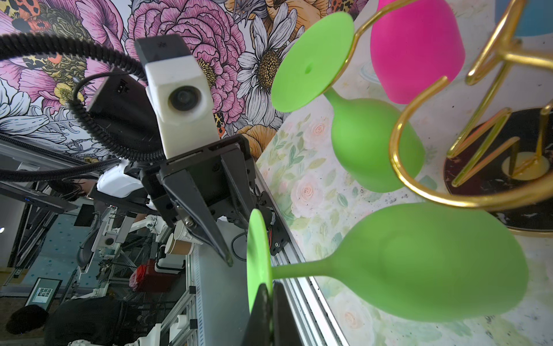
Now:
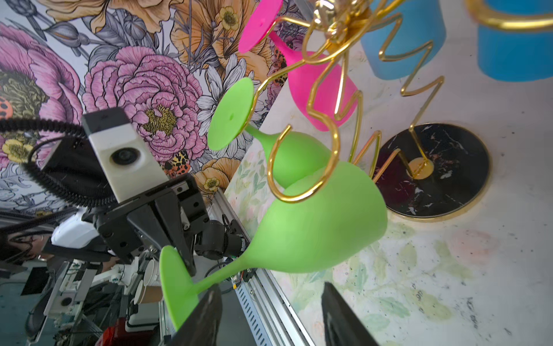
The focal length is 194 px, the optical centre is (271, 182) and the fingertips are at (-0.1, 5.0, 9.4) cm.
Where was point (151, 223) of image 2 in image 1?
[190, 192]
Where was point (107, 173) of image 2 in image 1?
[161, 118]
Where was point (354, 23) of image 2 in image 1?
out of view
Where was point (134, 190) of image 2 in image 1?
[186, 145]
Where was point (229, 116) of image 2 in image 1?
[305, 69]
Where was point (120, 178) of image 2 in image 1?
[175, 128]
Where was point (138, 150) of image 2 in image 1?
[200, 93]
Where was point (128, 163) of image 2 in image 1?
[186, 108]
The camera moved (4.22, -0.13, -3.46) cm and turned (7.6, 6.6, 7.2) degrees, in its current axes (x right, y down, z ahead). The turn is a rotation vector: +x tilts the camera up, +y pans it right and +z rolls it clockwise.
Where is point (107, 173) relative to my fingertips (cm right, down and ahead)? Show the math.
Same point in image 1: (161, 118)
Lens distortion: small
With the camera's turn undone = (161, 118) rotated by (-7.6, -6.6, -7.2) degrees = (127, 158)
Parallax in x = 127 - 107 = 20 px
Pixels from centre = 127 - 271 = -144 px
Depth = (focal length · move right - pixels from centre · move ahead) / parallax = (194 · 4.22 - (-144) · (-3.46)) / 20 = (818.68 - 498.24) / 20 = 320.44 / 20 = 16.0 cm
Right of the camera = (x - centre x) · depth / focal length = (107 - 271) · 16.0 / 194 = -13.5 cm
Down from the camera = (y - centre y) · depth / focal length = (173 - 182) · 16.0 / 194 = -0.7 cm
From the fingertips = (right, down, depth) - fingertips = (-13.5, -0.7, 16.0) - (-0.1, 5.0, 9.4) = (-13.4, -5.7, 6.6) cm
Is that point where the fingertips would close? no
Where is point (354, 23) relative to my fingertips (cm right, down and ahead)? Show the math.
Same point in image 1: out of view, so can't triangulate
Depth ≈ 13.3 cm
Right of the camera ≈ 5.8 cm
Down from the camera ≈ -10.3 cm
From the fingertips = (right, down, depth) - fingertips = (5.8, -10.3, 13.3) - (-0.1, 5.0, 9.4) = (5.9, -15.3, 3.9) cm
Is that point where the fingertips would close? no
